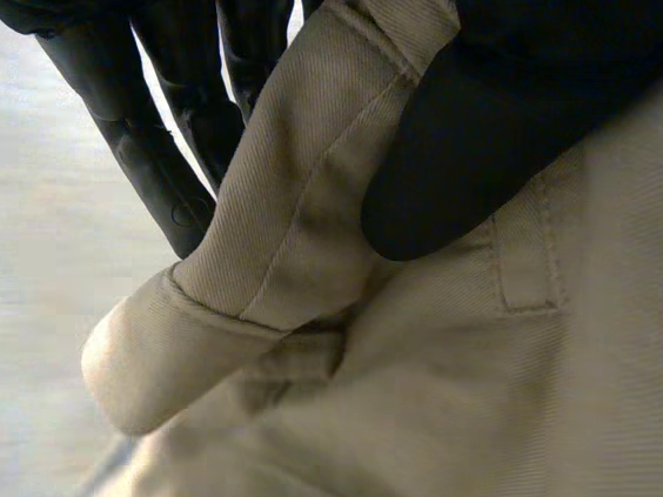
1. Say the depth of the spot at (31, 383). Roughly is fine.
The depth is 510mm.
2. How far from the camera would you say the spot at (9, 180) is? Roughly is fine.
Somewhere near 596mm.
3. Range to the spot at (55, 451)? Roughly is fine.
Depth: 490mm.
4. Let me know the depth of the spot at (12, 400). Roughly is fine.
About 502mm.
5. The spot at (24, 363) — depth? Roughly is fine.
About 518mm from the camera.
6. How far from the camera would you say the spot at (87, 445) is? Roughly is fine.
Around 496mm.
